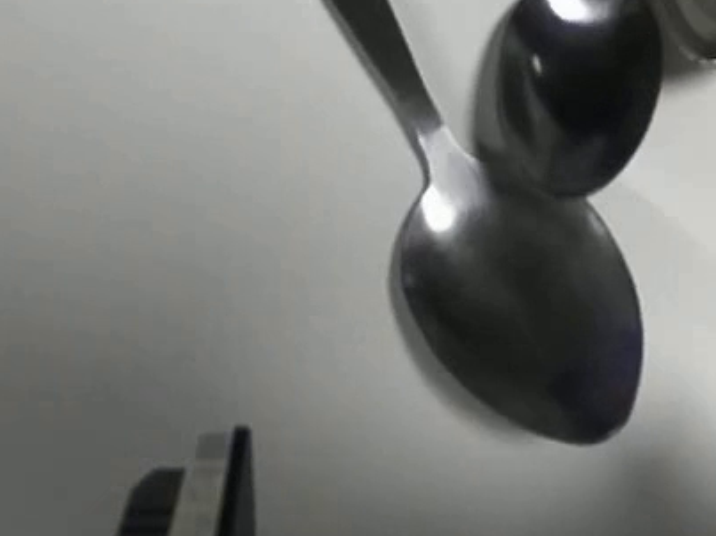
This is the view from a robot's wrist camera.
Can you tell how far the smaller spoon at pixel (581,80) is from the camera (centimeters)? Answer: 22.4
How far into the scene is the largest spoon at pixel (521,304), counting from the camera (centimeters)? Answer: 22.5
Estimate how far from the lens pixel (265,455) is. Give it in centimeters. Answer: 23.9
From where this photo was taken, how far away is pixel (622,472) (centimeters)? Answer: 23.2
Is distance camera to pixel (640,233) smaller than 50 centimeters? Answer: yep
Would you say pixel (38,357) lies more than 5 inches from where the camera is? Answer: yep
